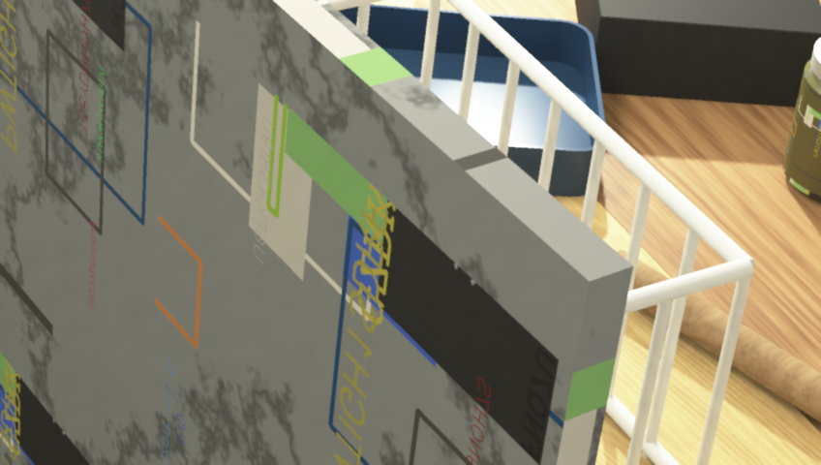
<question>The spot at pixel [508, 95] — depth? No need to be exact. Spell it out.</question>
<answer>five feet</answer>
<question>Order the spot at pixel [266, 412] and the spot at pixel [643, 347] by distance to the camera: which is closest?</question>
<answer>the spot at pixel [266, 412]</answer>
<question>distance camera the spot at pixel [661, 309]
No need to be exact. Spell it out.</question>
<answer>four feet</answer>
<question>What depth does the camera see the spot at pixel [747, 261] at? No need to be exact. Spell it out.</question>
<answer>four feet</answer>
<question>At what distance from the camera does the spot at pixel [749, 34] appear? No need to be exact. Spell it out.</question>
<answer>five feet</answer>
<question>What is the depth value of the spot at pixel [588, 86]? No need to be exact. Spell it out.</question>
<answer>five feet</answer>
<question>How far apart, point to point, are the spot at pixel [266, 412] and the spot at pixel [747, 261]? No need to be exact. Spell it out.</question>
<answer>one foot</answer>
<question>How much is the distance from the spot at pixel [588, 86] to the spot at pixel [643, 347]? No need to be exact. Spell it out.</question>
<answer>one foot</answer>
